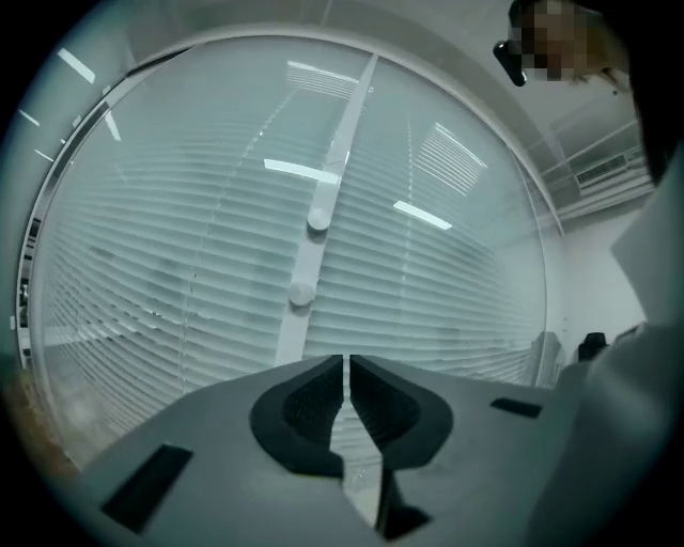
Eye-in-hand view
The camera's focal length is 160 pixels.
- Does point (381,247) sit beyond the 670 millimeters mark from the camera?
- Nope
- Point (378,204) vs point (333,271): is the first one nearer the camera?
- Nope
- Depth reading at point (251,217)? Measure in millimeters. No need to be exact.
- 218 millimeters
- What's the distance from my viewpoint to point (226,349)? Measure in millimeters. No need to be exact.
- 186 millimeters
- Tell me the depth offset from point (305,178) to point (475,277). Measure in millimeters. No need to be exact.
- 81 millimeters
